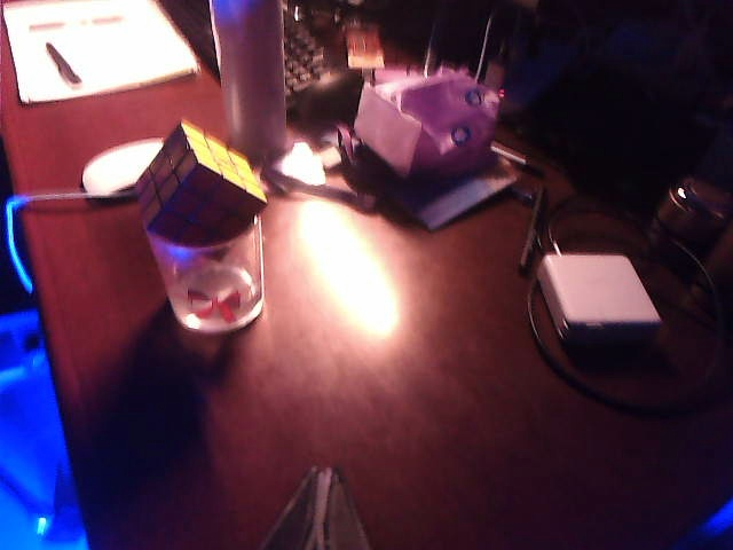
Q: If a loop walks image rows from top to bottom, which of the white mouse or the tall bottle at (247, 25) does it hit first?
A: the tall bottle
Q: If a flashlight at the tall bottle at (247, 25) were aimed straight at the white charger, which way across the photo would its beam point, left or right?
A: right
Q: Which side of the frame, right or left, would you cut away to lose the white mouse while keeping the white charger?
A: left
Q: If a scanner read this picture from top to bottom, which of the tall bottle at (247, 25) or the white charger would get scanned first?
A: the tall bottle
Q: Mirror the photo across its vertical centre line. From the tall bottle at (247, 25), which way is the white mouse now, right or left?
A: right
